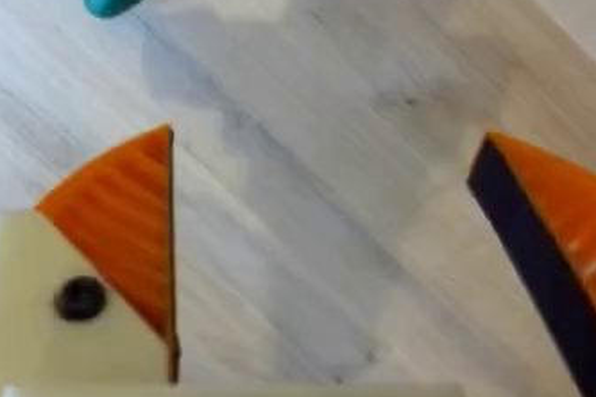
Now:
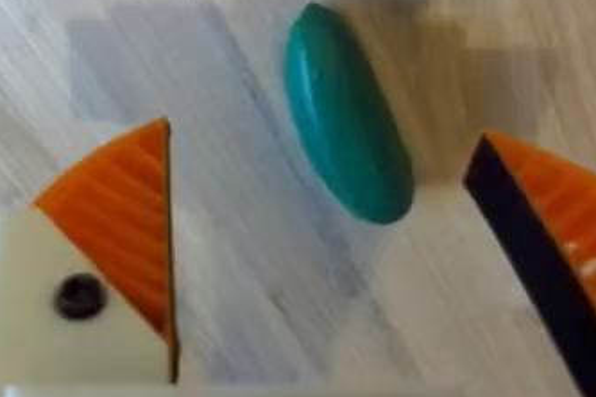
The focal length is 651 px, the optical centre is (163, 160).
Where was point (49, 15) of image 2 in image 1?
out of view
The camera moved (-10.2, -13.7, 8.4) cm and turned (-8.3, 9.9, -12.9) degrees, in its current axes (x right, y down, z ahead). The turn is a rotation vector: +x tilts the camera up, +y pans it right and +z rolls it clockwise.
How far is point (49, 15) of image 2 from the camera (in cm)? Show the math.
In image 1: out of view, so can't triangulate
Depth by eye ≈ 25.7 cm
